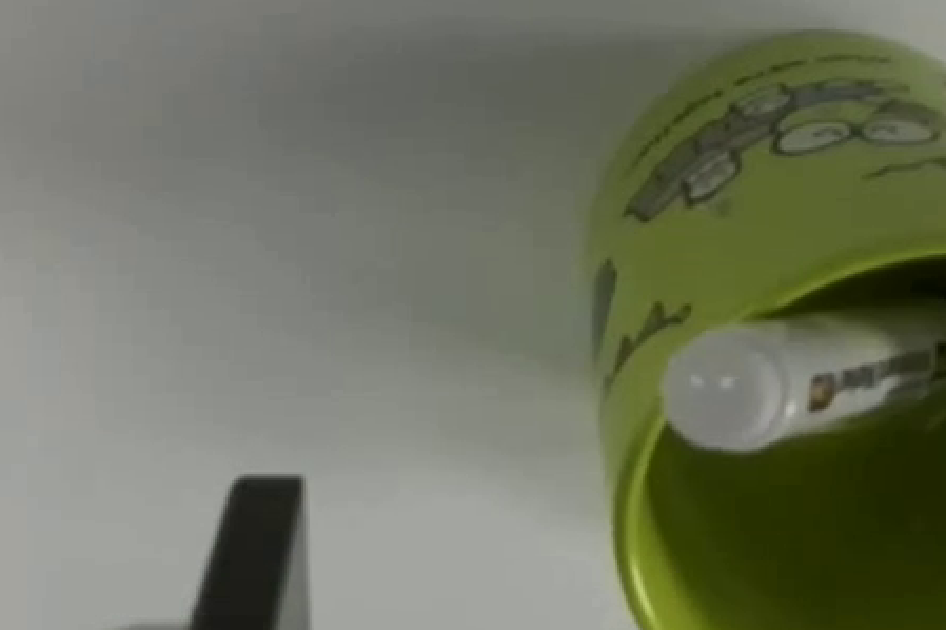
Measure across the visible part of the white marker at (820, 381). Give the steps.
Real span ≈ 1.4 cm
Edges: (807, 317), (831, 428)
Apparent span = √((831 − 807)² + (428 − 317)²) = 114 px
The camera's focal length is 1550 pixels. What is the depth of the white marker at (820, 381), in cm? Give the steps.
Depth = focal length × real span ÷ apparent span = 1550 × 1.4 ÷ 114 = 19.0 cm
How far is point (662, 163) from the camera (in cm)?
25.3
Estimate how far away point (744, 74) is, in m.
0.262
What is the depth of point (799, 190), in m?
0.213
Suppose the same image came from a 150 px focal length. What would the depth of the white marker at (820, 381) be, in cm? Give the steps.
Depth = focal length × real span ÷ apparent span = 150 × 1.4 ÷ 114 = 1.8 cm
